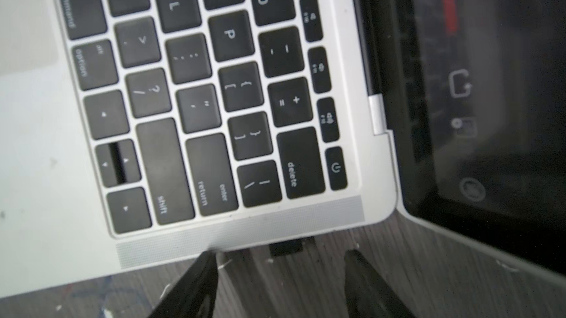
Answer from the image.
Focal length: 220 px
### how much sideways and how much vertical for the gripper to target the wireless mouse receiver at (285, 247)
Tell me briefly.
Move the gripper 0.0 cm to the left and 0.2 cm up.

